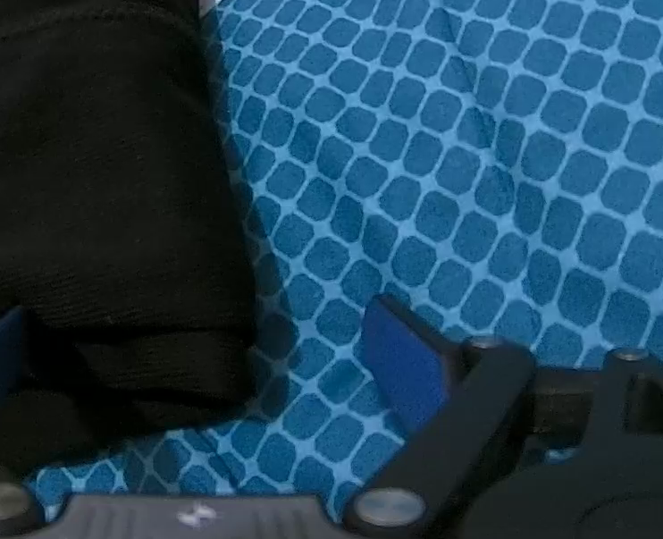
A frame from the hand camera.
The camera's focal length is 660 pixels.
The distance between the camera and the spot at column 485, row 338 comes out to 9.7 cm.
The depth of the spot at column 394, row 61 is 13.3 cm.
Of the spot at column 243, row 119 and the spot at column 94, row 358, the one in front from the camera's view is the spot at column 94, row 358.
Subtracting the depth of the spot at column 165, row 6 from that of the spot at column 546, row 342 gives -3.9 cm.
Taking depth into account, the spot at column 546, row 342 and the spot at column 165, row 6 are 11.1 cm apart.
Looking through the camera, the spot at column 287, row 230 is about 13.1 cm away.
